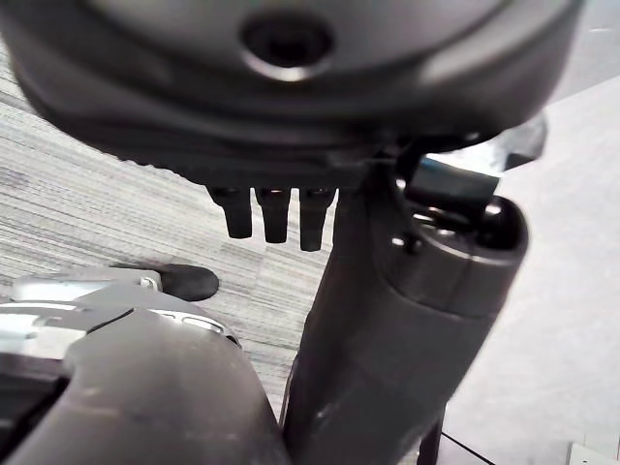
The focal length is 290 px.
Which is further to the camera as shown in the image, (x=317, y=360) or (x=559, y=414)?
(x=559, y=414)

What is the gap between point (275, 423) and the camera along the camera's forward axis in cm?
9.4

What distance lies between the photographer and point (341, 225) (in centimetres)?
7.3

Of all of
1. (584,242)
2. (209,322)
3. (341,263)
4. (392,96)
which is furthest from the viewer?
(584,242)

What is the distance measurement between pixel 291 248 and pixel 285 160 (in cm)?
60.1

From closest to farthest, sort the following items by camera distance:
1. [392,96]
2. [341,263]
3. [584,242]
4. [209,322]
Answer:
[392,96]
[341,263]
[209,322]
[584,242]

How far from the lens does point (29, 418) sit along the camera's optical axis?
0.052m

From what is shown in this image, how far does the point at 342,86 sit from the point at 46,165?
0.630 m

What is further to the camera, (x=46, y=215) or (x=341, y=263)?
(x=46, y=215)

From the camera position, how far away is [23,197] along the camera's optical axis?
467 mm

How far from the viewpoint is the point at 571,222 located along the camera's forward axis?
652 millimetres

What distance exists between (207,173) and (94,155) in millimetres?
581

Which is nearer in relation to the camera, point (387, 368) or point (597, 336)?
point (387, 368)

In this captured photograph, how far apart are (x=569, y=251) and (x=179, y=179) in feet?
2.730

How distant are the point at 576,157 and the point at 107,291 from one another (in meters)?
0.926

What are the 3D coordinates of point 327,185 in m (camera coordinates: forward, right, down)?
(0.073, 0.004, -0.014)

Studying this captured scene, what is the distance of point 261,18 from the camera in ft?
0.134

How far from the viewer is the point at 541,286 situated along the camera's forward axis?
2.199 feet

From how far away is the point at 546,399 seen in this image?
1.951 ft

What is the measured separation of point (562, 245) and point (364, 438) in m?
0.800

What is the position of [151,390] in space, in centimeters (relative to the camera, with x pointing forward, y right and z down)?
(6.8, -3.7, 3.5)

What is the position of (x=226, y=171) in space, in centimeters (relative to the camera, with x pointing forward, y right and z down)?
(6.6, -1.9, -1.6)

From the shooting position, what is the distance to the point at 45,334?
0.088 meters
